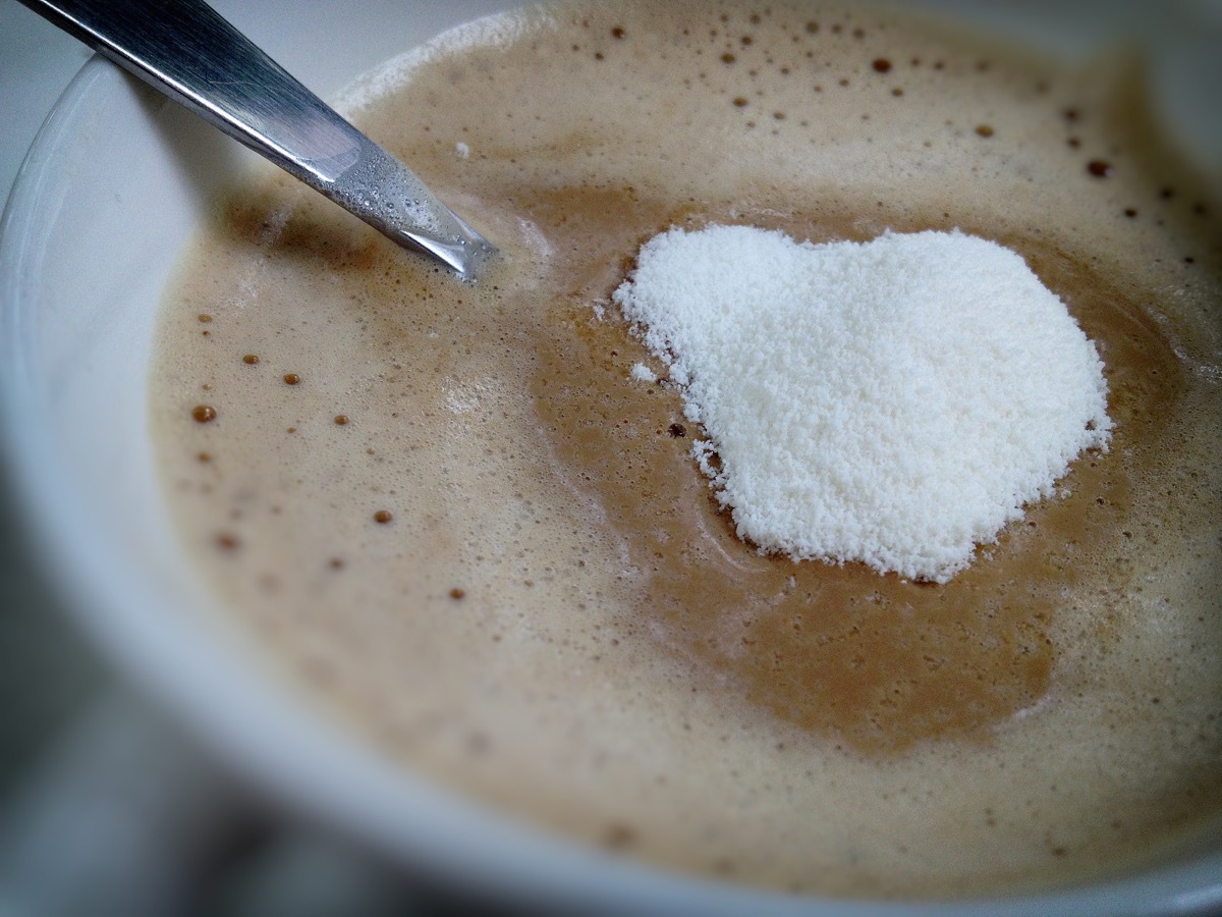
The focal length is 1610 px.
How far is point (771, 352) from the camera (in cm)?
10.3
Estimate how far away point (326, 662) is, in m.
0.083
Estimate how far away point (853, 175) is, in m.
0.119
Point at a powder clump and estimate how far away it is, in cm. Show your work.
Pixel: (869, 386)
Opposite edges: (616, 302), (1104, 445)
Span in pixels = sqrt((1104 - 616)^2 + (445 - 302)^2) = 509 px
Actual span: about 3.2 cm
Distance = focal length * actual span / span in pixels = 1610 * 3.2 / 509 = 10.1 cm
